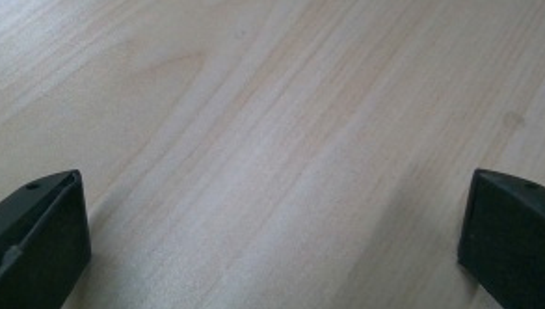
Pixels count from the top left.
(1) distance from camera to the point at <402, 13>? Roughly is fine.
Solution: It's 144 mm away.
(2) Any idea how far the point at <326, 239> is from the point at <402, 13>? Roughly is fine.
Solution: Straight line: 86 mm.
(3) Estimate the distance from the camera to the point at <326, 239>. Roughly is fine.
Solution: Its depth is about 105 mm.
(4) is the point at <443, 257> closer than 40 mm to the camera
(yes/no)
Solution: No.
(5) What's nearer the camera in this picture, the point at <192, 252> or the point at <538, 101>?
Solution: That's the point at <192, 252>.
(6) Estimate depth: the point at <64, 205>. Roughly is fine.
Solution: I'd estimate 72 mm.
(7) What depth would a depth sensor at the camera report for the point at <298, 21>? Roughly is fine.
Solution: Around 139 mm.
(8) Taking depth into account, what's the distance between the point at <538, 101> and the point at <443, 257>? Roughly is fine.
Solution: About 62 mm.
